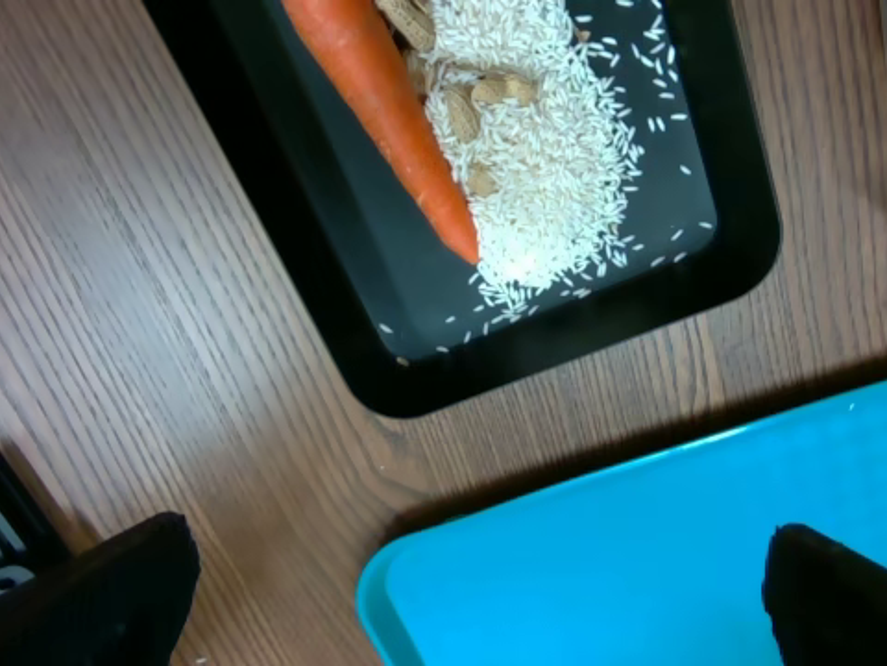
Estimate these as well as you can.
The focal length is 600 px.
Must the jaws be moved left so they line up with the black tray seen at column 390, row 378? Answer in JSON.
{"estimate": true}
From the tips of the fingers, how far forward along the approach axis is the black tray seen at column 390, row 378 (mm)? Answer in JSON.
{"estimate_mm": 175}
